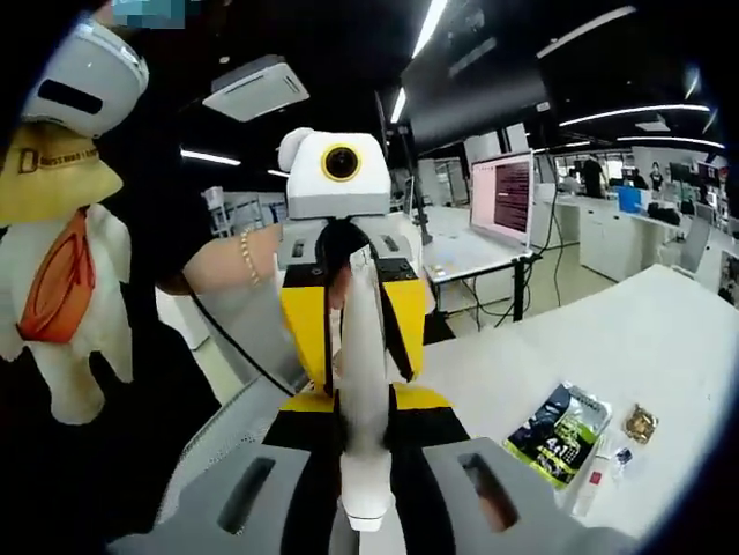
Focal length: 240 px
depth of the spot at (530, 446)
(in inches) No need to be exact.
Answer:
8 in
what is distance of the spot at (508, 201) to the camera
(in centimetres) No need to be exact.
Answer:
53 cm
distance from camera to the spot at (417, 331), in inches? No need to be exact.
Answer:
4 in
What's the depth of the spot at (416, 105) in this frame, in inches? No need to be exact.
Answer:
27 in
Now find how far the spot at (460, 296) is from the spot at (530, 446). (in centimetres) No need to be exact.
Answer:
210 cm
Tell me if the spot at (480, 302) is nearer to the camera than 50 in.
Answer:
no
